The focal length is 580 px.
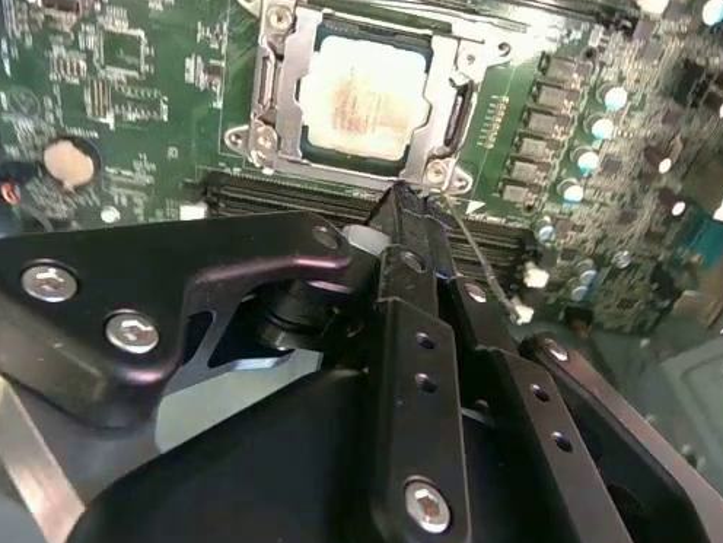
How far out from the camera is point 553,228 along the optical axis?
24.3 cm

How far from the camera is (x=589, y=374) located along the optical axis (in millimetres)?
114

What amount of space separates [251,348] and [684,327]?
0.221m

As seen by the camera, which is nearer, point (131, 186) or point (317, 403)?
point (317, 403)

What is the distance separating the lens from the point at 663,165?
221mm

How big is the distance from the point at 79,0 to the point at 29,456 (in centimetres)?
18.1

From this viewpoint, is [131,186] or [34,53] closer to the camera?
[34,53]

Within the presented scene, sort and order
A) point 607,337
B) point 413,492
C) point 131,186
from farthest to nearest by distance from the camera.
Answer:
point 607,337 > point 131,186 > point 413,492

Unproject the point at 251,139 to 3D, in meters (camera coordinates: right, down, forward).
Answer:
(-0.043, -0.052, 0.227)

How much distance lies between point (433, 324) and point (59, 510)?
5.9cm

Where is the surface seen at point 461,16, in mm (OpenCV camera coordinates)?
(36, -91, 202)

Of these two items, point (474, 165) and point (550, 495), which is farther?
point (474, 165)

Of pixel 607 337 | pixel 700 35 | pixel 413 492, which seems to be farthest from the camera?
pixel 607 337

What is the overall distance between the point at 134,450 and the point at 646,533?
0.078 metres

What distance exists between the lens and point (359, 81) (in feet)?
0.686

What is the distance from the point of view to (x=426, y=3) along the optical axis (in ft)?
0.656

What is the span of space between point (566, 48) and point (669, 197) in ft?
0.256

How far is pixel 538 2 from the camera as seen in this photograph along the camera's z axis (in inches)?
7.82

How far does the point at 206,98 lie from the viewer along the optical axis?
0.223m

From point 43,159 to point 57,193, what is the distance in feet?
0.052

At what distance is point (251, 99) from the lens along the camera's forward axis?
0.730 feet

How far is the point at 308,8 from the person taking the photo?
0.650ft

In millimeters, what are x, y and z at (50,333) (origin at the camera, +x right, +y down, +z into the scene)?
(-35, 7, 65)
